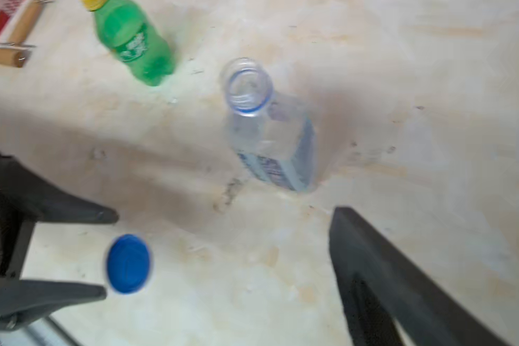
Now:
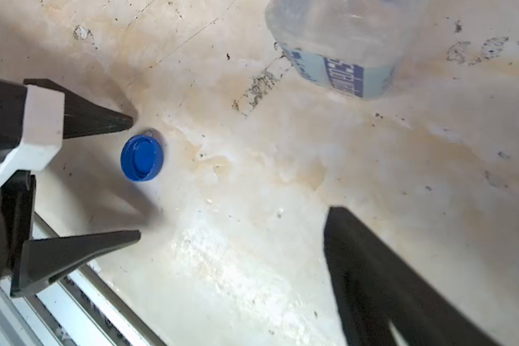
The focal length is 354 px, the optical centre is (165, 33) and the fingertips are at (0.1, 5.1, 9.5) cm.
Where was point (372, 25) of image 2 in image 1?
[272, 134]
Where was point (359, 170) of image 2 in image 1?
[301, 249]
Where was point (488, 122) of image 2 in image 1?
[376, 207]
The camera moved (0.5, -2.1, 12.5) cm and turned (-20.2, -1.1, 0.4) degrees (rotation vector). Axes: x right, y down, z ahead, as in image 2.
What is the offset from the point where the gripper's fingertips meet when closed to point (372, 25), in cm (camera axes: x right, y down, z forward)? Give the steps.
In image 1: (272, 134)
Lens distortion: small
Corrected for the turn = (272, 134) rotated by (20.2, 1.1, -0.4) degrees = (276, 6)
Disparity in x = 276 - 372 = -96 px
Pixels from centre = 276 - 165 = 111 px
Depth = (focal length * move right - pixels from centre * move ahead) / disparity = (354 * 0.5 - 111 * 12.5) / (-96) = (177 - 1387.5) / (-96) = -1210.5 / (-96) = 12.6 cm
Right of the camera = (x - centre x) * depth / focal length = (372 - 165) * 12.6 / 354 = 7.4 cm
Down from the camera = (y - centre y) * depth / focal length = (25 - 33) * 12.6 / 354 = -0.3 cm
From the fingertips = (right, down, depth) - fingertips = (7.4, -0.3, 12.6) - (0.1, 5.1, 9.5) = (7.3, -5.4, 3.1) cm
Would the fingertips close on that exact spot? no
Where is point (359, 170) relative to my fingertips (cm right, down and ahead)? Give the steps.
In image 1: (301, 249)
Lens distortion: small, but non-square pixels can throw off triangulation
Depth: about 21.4 cm
Right of the camera: about 11.7 cm
Down from the camera: about 7.8 cm
From the fingertips = (right, down, depth) - fingertips = (11.7, 7.8, 21.4) - (0.1, 5.1, 9.5) = (11.6, 2.7, 11.9) cm
Would the fingertips close on that exact spot? no
